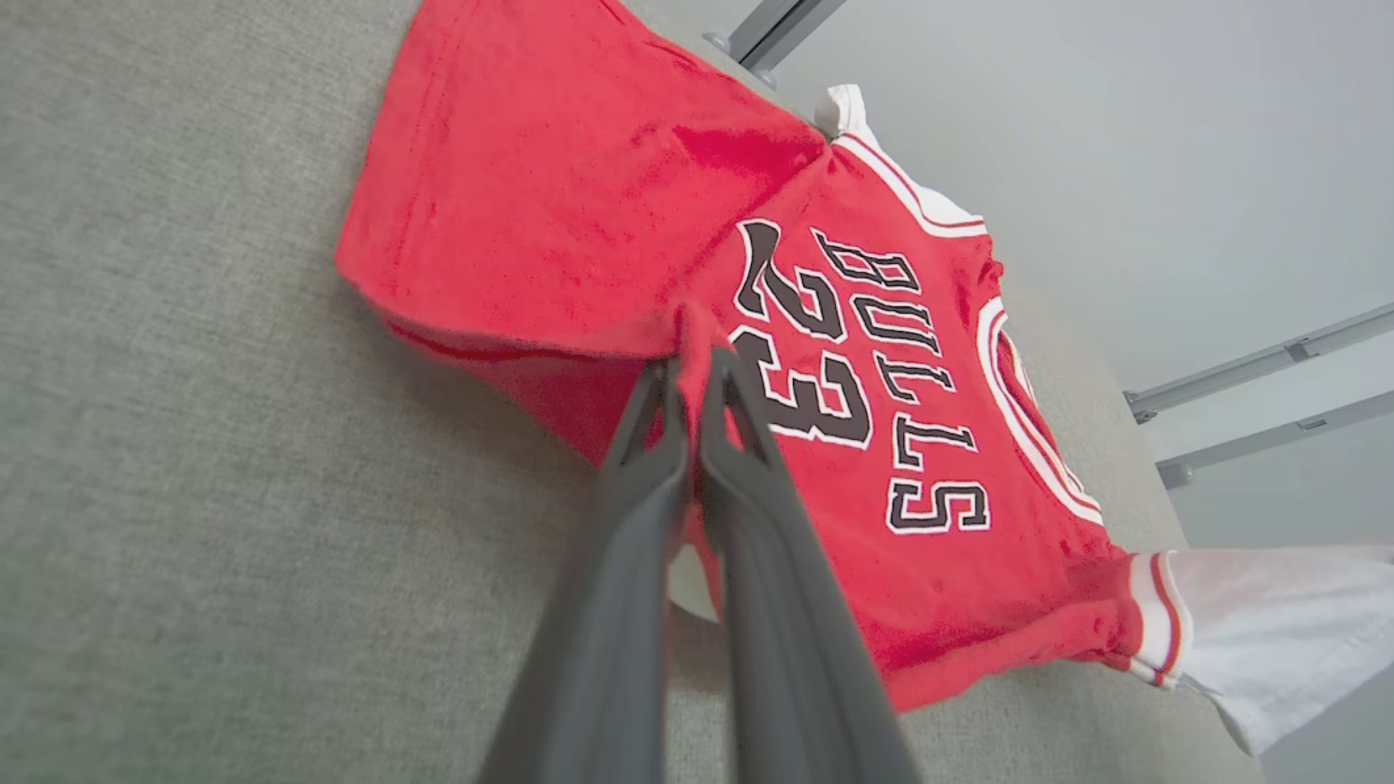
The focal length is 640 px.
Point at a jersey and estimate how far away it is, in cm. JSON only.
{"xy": [609, 221], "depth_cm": 23.4}
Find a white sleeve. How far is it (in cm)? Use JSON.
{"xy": [1309, 615], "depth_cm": 24.6}
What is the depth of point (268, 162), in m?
0.166
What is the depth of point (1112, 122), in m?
0.746
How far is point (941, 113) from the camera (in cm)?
74.4
